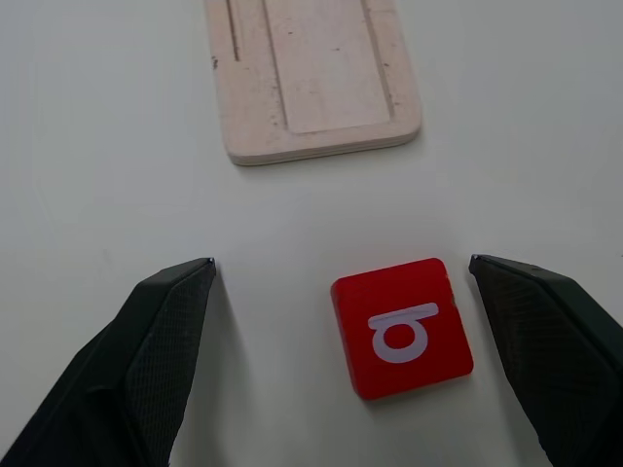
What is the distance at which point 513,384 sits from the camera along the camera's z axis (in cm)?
8.3

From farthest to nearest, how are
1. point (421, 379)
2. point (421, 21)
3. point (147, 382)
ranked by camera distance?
point (421, 21) → point (421, 379) → point (147, 382)

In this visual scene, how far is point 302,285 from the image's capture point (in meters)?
0.105

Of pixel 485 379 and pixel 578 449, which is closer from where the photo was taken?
pixel 578 449

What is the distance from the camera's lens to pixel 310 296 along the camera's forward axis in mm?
104

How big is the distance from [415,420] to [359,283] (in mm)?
39

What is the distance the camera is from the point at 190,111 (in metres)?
0.116

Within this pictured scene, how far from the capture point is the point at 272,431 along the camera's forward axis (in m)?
0.096

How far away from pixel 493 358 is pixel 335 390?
44mm

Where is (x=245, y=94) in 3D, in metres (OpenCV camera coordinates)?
(-0.018, -0.041, 0.111)

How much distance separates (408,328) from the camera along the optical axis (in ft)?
0.311

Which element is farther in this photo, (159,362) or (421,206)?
(421,206)

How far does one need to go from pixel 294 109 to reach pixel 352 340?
6.8 centimetres

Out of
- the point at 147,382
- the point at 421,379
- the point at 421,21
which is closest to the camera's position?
the point at 147,382

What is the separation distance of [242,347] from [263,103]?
0.069 m

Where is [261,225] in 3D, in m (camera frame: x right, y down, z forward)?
(-0.013, -0.002, 0.109)

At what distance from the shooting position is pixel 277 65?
11.6cm

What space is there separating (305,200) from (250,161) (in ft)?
0.063

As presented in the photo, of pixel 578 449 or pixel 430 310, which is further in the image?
pixel 430 310

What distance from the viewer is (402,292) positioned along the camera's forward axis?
97 millimetres

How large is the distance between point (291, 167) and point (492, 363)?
7.9cm

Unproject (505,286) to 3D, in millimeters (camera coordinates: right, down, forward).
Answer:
(44, 12, 84)

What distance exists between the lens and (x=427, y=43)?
12.7 centimetres
